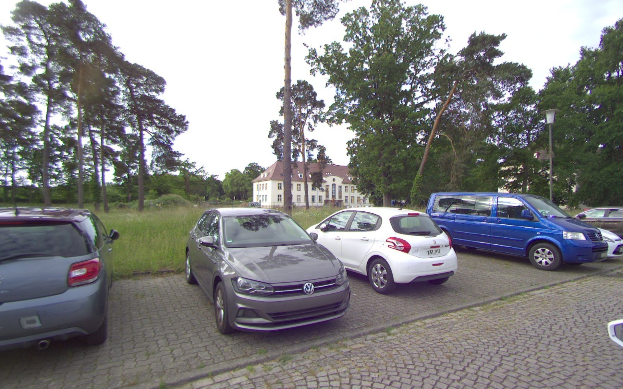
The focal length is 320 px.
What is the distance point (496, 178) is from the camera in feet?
166

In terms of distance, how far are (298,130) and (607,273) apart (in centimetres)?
5104

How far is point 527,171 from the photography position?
4184 cm

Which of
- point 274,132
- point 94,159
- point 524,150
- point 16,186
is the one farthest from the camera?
point 16,186

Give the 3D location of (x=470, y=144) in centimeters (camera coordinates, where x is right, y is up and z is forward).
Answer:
(1731, 555, 3525)

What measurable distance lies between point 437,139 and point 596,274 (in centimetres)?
3547

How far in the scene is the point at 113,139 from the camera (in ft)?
143

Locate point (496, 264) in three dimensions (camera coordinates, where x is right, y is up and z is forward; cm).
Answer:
(478, -171, 834)

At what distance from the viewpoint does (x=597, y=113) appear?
56.3m

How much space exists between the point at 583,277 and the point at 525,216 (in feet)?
5.93

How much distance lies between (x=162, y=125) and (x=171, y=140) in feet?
7.91

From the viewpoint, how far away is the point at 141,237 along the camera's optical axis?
890 cm

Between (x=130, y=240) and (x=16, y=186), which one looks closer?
(x=130, y=240)

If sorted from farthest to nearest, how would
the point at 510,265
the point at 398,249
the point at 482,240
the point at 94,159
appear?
1. the point at 94,159
2. the point at 482,240
3. the point at 510,265
4. the point at 398,249

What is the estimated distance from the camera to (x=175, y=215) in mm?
10959

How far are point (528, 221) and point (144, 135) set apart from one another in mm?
44150

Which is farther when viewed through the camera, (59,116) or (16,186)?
(16,186)

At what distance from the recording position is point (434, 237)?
5786 millimetres

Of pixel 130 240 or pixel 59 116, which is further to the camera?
pixel 59 116

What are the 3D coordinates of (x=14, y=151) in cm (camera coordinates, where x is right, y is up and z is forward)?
(-7215, 1040, 7701)

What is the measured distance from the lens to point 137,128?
132ft

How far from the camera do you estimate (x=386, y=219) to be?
19.4ft

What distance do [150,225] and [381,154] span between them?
32114mm
